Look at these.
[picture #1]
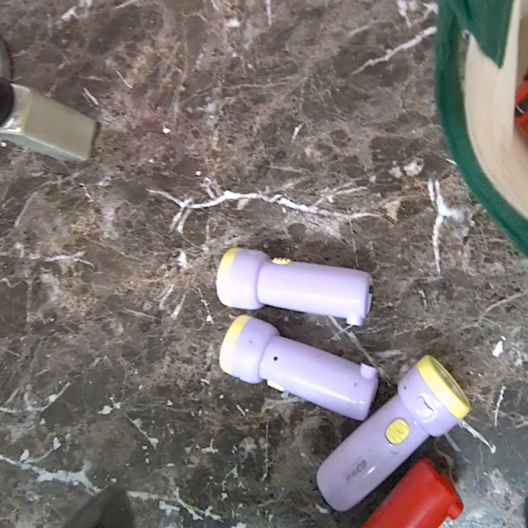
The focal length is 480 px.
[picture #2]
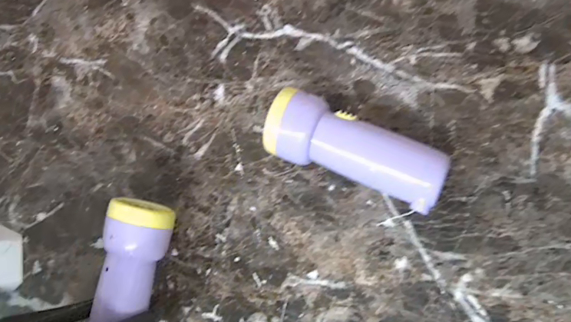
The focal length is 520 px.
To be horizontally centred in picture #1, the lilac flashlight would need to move left.
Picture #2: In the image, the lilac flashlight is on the right.
